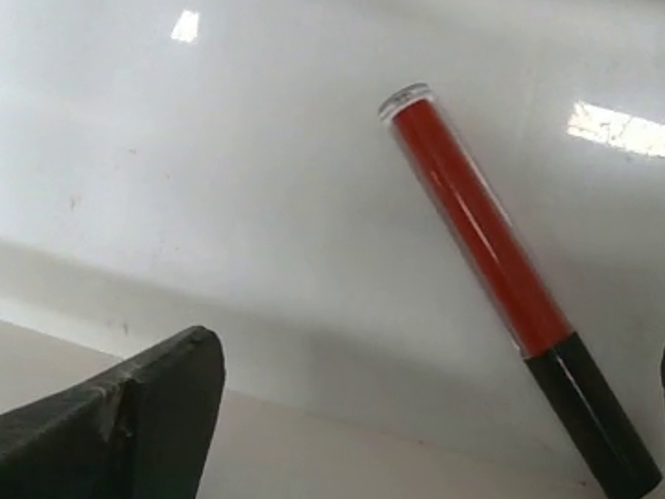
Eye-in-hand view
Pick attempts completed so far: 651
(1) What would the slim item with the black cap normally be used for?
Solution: It looks like a lip gloss or liquid lipstick, which is used to colour the lips.
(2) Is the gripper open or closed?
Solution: The gripper looks open, with a wide gap between its fingers.
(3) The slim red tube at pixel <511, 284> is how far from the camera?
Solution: 172 millimetres
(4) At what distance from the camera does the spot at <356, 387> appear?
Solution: 196 millimetres
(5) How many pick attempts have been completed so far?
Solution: 651 pick attempts
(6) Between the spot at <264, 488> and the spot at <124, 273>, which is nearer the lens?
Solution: the spot at <264, 488>
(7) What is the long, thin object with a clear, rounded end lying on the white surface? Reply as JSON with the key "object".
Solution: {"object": "tube that looks like lip gloss"}
